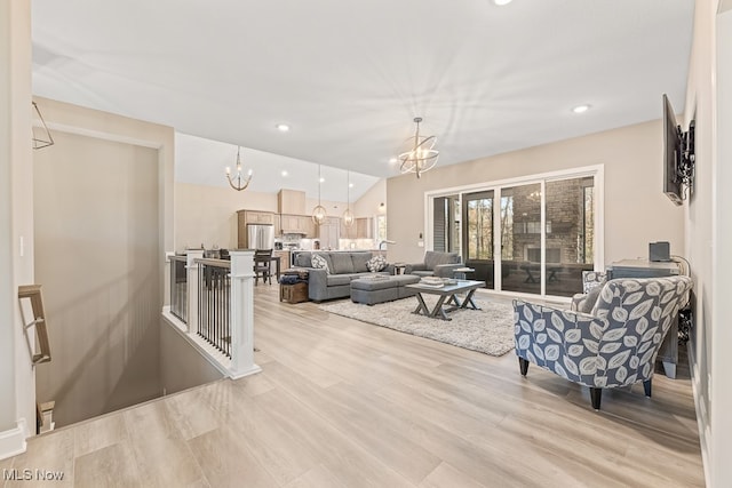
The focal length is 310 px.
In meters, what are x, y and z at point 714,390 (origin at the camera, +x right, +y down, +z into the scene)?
(1.38, 0.58, 1.24)

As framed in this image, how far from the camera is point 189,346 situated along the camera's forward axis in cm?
361

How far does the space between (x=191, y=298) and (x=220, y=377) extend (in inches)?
48.9

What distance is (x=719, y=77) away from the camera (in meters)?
1.15

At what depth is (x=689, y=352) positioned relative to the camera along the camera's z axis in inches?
109

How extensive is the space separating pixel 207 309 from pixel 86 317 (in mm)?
2269

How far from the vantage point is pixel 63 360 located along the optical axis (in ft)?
13.7

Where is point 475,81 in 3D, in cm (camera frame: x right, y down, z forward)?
(118, -176, 342)

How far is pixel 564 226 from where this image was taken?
556 centimetres

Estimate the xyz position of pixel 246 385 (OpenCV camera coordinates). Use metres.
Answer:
(-0.94, 1.11, 2.46)

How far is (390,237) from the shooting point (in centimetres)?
831

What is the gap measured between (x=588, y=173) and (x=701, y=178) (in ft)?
11.8

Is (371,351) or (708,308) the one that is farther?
(371,351)

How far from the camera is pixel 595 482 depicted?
1.47 meters

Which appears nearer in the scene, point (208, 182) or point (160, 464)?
point (160, 464)

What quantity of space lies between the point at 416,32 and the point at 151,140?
4.07 m

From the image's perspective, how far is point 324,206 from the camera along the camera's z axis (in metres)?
12.2

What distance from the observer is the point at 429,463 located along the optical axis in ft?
5.28

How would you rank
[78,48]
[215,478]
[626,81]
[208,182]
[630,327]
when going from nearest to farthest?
1. [215,478]
2. [630,327]
3. [78,48]
4. [626,81]
5. [208,182]

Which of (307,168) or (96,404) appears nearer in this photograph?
(96,404)

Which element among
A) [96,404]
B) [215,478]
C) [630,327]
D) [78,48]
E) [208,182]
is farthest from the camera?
[208,182]

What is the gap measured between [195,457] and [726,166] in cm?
268

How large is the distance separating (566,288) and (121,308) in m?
7.19
